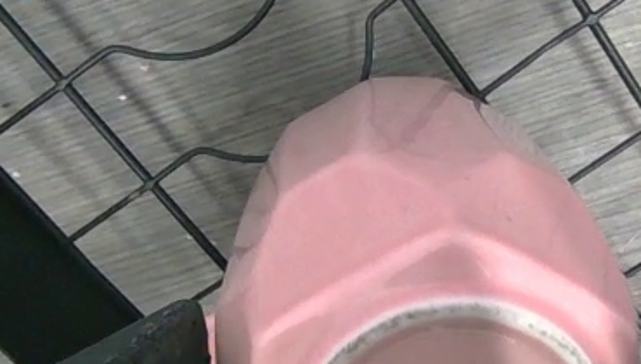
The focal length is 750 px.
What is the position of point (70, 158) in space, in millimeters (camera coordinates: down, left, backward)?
(-7, 77, -253)

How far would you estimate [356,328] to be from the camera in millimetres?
104

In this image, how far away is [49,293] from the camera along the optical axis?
21.5 centimetres

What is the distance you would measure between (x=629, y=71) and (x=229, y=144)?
0.123 metres

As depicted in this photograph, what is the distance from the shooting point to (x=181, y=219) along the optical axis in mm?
234

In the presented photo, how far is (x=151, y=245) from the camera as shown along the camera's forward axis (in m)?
0.258

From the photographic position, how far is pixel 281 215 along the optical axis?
12.7cm

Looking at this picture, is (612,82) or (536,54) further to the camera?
(612,82)

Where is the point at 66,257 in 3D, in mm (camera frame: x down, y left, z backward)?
(22, 72, -229)

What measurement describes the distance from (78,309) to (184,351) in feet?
0.299

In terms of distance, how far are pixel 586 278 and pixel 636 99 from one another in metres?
0.116

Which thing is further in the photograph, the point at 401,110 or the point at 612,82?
the point at 612,82

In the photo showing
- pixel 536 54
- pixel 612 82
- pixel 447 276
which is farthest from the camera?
pixel 612 82

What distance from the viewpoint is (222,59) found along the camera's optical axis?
236mm

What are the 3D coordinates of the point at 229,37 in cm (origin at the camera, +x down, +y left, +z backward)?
(-3.9, 2.3, -21.2)

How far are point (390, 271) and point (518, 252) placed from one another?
0.062 ft

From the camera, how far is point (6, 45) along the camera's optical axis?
0.798ft

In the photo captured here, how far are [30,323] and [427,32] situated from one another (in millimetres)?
132

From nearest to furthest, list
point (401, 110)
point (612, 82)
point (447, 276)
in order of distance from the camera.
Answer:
point (447, 276) → point (401, 110) → point (612, 82)

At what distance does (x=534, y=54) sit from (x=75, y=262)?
14.4 cm

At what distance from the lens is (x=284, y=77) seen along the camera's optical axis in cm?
23.5

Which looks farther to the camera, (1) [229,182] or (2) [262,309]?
(1) [229,182]

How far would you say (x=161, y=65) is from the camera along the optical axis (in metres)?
0.239
